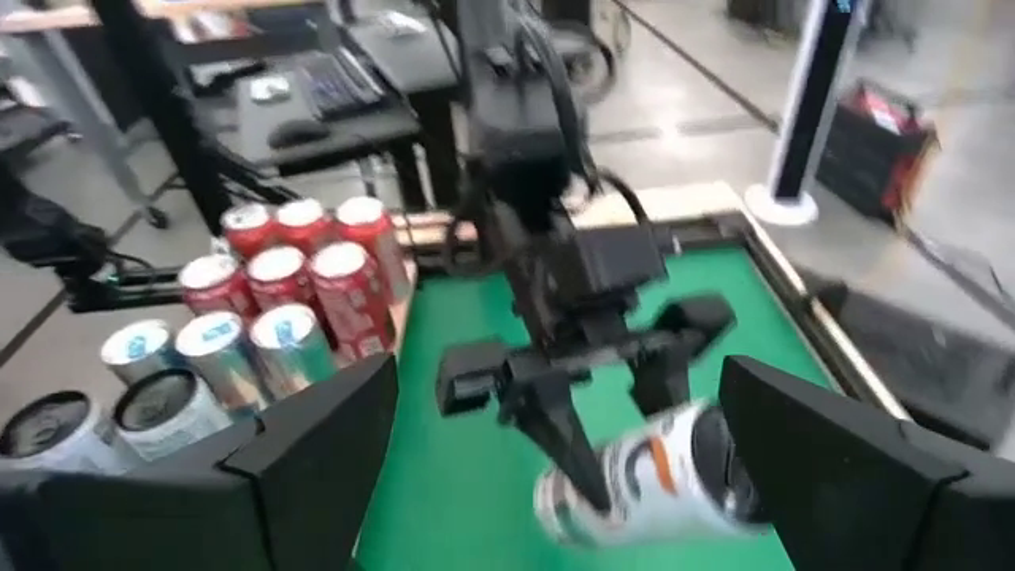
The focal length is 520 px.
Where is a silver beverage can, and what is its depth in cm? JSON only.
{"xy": [138, 354], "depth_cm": 41.6}
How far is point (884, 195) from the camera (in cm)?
208.7
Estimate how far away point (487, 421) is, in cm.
55.5
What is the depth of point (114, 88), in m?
2.463
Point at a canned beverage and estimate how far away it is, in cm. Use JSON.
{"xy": [365, 224], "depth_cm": 56.7}
